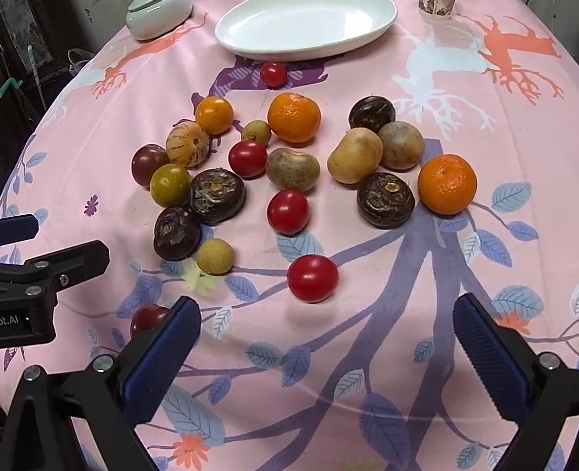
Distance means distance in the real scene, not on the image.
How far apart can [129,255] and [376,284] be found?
20.6 cm

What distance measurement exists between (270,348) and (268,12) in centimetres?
47.5

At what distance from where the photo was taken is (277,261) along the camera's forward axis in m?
0.220

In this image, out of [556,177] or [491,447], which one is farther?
[556,177]

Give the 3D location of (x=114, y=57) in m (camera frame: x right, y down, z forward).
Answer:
(-0.360, -0.335, 0.452)

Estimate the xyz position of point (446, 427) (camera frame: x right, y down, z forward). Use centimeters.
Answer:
(9.3, 12.4, 14.5)

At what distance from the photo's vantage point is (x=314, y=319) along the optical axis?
19.5 cm

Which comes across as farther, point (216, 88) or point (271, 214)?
point (216, 88)

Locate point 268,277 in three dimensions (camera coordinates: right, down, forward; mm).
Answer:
(-15, 30, 215)

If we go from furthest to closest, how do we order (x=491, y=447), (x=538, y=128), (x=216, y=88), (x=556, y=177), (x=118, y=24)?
(x=118, y=24)
(x=216, y=88)
(x=538, y=128)
(x=556, y=177)
(x=491, y=447)

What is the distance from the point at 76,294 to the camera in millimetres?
238

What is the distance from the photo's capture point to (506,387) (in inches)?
2.45

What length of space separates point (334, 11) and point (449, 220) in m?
0.377

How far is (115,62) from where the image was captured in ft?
1.450

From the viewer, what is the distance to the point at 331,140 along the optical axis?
0.856ft

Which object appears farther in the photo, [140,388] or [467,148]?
[467,148]

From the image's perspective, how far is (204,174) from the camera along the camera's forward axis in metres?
0.237

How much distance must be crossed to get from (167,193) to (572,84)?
0.480 metres

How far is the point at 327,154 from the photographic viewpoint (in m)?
0.254

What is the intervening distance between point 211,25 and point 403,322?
518 mm

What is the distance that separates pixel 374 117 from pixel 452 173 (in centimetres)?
8.1

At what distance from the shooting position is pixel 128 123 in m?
0.334

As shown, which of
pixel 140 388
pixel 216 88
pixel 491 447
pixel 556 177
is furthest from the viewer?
pixel 216 88
